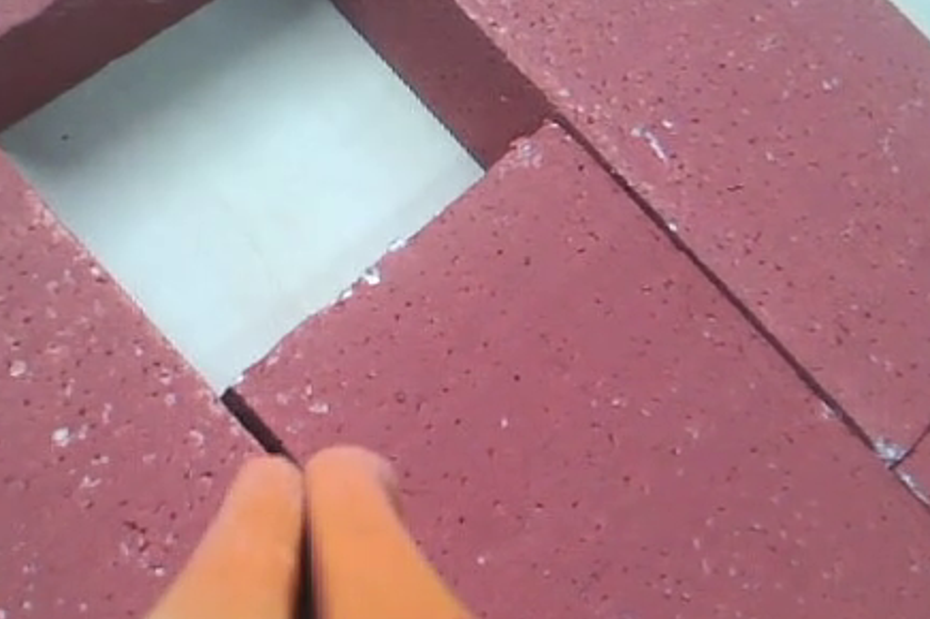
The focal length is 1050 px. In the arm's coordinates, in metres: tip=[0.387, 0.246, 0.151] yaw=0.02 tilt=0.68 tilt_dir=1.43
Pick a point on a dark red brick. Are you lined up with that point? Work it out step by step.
Dark red brick: pixel (813, 148)
Where the gripper would land if it went straight down: (230, 565)
Gap right in the picture ≈ 0.163 m
Gap up in the picture ≈ 0.119 m
Picture right, in the arm's axes = (cos(yaw), sin(yaw)) = (cos(0.02), sin(0.02)) = (1.000, 0.020)
Picture up, in the arm's axes = (-sin(yaw), cos(yaw)) = (-0.020, 1.000)
Move = gap right × picture right + gap up × picture up = 0.163 × (1.000, 0.020) + 0.119 × (-0.020, 1.000) = (0.161, 0.122) m
New position = tip + move = (0.387, 0.246) + (0.161, 0.122) = (0.548, 0.368) m
Distance to move = √(0.161² + 0.122²) = 0.202 m
Lined up (within 0.02 m)? 0.202 ≥ 0.02, so no
